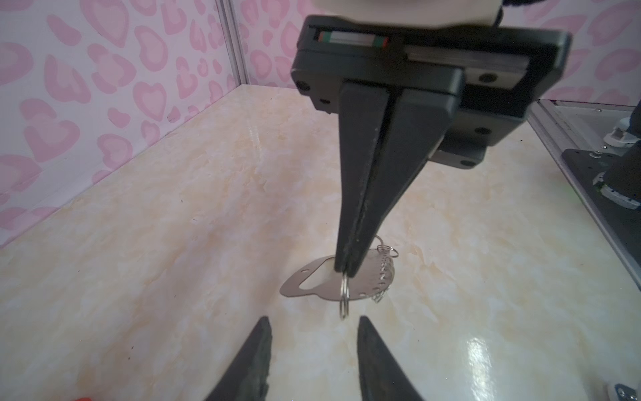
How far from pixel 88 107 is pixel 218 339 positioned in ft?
1.391

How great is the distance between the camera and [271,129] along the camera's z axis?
46.9 cm

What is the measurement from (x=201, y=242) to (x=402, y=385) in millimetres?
274

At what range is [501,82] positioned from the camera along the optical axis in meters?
0.086

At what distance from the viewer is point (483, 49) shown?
0.082 metres

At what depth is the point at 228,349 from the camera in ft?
0.653

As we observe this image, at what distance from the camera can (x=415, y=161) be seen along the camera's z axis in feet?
0.287

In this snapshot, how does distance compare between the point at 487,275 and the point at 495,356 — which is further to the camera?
the point at 487,275

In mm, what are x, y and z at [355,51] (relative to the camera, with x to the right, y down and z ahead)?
(19, -59, 95)

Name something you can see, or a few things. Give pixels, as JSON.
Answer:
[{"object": "keyring", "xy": [345, 294]}]

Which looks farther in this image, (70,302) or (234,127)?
(234,127)

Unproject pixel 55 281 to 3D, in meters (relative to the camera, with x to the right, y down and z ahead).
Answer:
(-0.288, 0.086, 0.252)

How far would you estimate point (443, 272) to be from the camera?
0.239 metres

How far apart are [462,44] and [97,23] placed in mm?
538

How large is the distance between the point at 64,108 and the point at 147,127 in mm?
130

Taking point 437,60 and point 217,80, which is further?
point 217,80

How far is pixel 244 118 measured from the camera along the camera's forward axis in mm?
510

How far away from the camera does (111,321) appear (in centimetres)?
21.9
